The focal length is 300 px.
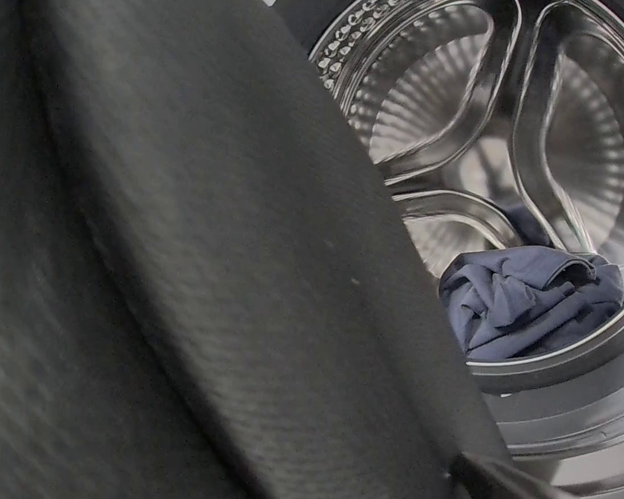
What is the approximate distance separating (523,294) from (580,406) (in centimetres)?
14.7

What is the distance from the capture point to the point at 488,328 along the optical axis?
0.872 feet

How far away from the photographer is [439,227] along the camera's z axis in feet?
1.385

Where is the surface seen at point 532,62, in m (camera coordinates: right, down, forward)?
(0.261, -0.242, 0.286)

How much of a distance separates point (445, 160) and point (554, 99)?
0.163 m

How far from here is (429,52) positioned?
368 millimetres

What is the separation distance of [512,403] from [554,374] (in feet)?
0.120

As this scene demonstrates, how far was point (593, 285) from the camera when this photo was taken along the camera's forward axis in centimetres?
22.2

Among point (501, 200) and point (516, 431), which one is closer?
point (516, 431)

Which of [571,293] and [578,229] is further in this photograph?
[578,229]

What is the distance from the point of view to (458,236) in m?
0.407

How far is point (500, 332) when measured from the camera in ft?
0.843

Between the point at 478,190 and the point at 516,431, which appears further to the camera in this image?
the point at 478,190

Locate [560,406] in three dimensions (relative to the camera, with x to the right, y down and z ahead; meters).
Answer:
(0.145, 0.085, 0.122)

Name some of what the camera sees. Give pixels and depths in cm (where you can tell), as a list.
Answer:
- drum (575, 130): 28.6 cm
- garment (117, 325)

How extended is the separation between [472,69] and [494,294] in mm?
287

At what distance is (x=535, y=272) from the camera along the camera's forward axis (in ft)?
0.809

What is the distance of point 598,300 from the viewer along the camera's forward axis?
21.4 centimetres
